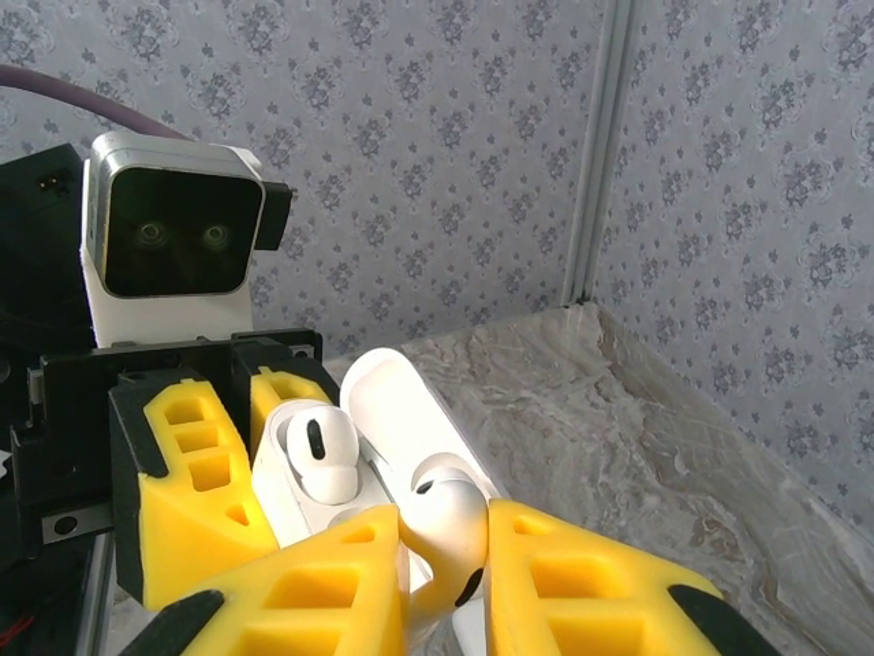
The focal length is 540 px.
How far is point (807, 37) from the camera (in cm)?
50.8
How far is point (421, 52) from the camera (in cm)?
65.4
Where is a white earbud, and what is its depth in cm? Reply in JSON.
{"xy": [444, 513], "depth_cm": 8.4}
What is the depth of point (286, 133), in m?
0.65
